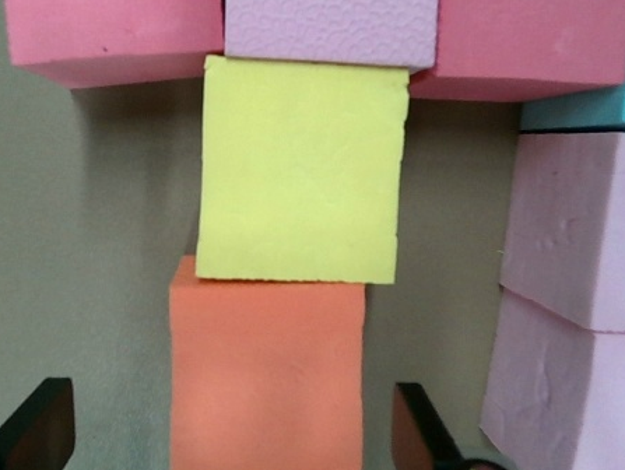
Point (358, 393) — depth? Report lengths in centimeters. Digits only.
16.9

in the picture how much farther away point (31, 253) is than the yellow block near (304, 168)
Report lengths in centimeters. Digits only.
4.8

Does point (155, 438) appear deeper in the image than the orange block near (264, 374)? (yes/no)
yes

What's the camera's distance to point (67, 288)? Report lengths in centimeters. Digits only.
20.8

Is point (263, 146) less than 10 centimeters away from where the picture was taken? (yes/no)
no

